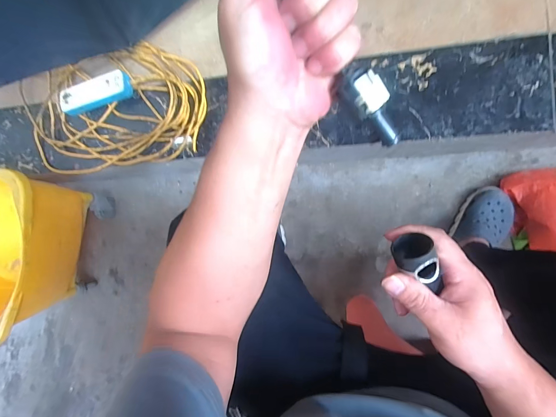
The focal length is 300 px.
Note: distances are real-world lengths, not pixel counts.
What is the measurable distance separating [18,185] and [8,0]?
35.0 centimetres

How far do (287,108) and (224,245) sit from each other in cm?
11.4

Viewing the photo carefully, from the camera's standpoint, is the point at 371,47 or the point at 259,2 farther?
the point at 371,47

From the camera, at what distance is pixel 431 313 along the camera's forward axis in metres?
0.24

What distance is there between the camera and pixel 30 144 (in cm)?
91.3

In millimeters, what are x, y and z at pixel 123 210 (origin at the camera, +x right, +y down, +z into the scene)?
(-521, 7, 1012)

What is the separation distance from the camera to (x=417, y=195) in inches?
31.51

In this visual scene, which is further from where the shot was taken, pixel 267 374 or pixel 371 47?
pixel 371 47

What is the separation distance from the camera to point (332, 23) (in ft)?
0.60

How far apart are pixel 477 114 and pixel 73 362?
1.42 meters

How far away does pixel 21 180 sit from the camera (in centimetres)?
64.8

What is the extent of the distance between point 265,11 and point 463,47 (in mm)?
677

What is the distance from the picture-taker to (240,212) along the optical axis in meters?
0.23

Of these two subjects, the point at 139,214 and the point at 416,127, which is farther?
the point at 139,214

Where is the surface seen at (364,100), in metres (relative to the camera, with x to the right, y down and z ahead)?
(0.057, -0.070, 0.196)

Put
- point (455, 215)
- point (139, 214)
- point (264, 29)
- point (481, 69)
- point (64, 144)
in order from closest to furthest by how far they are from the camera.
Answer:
point (264, 29), point (481, 69), point (455, 215), point (64, 144), point (139, 214)

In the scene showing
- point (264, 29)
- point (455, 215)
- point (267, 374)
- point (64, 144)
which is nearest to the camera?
point (264, 29)

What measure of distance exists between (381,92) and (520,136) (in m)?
0.61

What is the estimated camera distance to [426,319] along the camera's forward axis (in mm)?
240

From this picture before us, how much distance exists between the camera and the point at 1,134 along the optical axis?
946 mm

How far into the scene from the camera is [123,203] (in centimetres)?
100.1

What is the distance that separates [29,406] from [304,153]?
1.33m

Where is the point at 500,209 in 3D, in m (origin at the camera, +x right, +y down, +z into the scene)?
(0.524, 0.002, 0.709)
